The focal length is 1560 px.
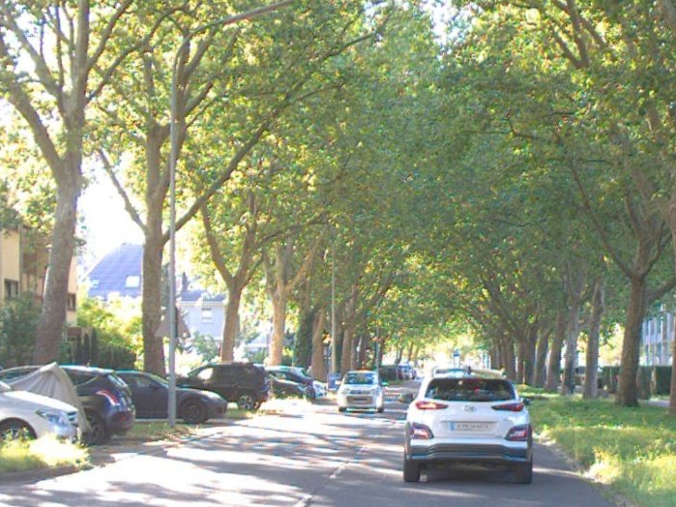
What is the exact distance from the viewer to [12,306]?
64.3m

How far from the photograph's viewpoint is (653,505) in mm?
17024

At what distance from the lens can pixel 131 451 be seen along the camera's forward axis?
2913cm

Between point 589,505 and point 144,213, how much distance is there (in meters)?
38.8

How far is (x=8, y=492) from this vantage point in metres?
19.5

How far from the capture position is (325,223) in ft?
218

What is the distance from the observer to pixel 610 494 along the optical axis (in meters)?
19.5

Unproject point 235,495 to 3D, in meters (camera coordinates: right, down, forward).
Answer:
(-1.25, 2.83, 19.15)

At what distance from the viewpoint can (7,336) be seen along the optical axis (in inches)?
2145

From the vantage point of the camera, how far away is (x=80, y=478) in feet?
72.6

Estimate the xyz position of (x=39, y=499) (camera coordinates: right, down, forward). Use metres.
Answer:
(-3.45, 2.72, 18.27)

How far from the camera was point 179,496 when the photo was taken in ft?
62.5

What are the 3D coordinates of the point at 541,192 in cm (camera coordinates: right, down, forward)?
(849, -244, 6498)
